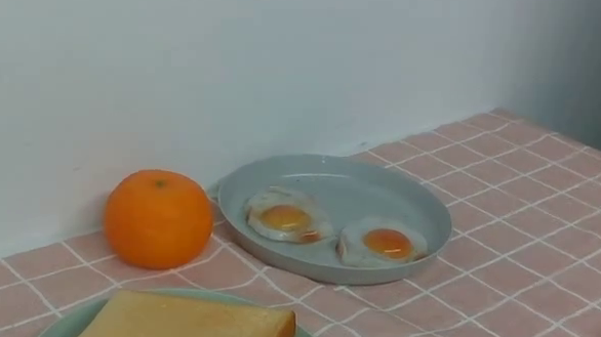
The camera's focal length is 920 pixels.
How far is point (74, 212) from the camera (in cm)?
70.3
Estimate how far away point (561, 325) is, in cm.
70.3
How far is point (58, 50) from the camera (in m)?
0.631
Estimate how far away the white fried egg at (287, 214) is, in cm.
77.2
